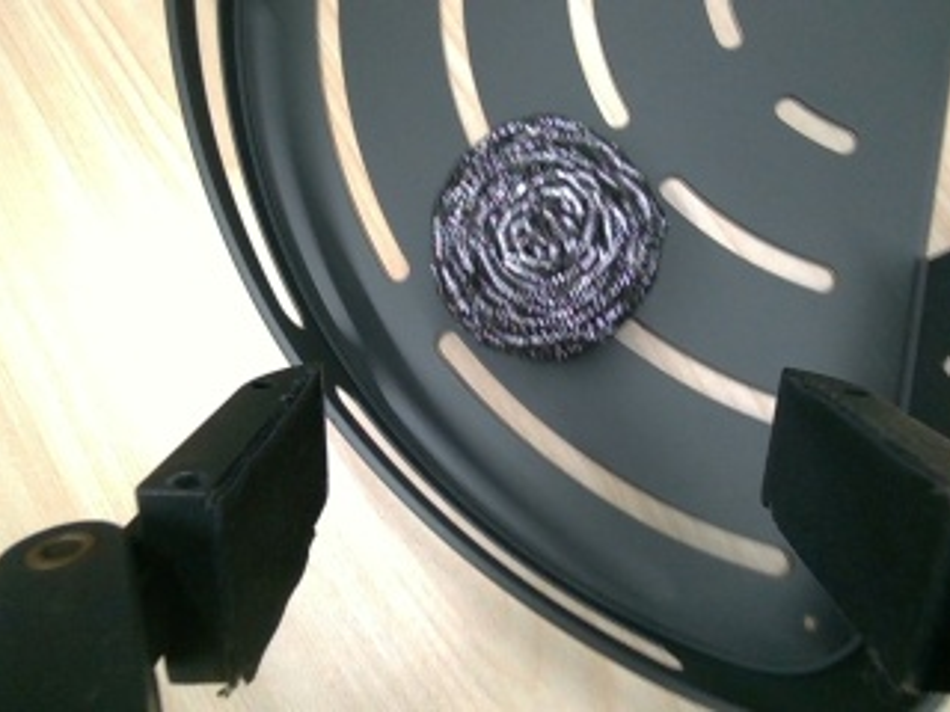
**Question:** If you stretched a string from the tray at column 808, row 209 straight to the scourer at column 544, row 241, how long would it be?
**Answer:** Around 3.4 inches.

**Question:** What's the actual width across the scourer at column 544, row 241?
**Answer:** The scourer at column 544, row 241: about 2.2 inches.

